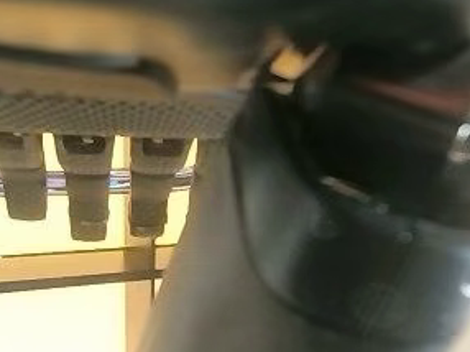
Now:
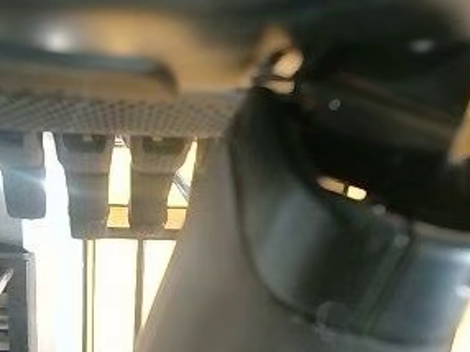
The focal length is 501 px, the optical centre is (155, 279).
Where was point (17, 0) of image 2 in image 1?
on the gripper
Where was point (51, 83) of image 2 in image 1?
on the gripper
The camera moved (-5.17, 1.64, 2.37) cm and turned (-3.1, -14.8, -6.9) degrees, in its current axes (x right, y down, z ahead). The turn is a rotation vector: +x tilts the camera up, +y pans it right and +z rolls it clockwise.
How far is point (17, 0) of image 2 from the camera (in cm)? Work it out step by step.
Same point in image 1: it moves with the camera, so can't triangulate
Depth ~ 4.8 cm
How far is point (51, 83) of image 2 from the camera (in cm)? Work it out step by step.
Same point in image 1: it moves with the camera, so can't triangulate
Depth ~ 6.1 cm
